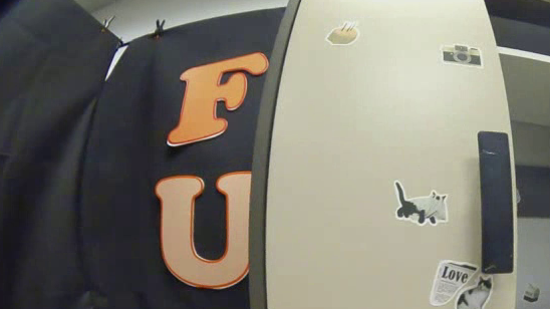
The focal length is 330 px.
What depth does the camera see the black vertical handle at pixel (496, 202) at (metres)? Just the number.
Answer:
0.222
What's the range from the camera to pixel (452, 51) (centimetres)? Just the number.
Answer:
32.6
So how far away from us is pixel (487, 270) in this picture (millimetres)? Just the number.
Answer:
207
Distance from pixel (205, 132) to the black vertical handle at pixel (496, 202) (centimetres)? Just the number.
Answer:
77.0
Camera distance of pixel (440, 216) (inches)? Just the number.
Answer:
10.5
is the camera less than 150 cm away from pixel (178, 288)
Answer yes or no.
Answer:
yes
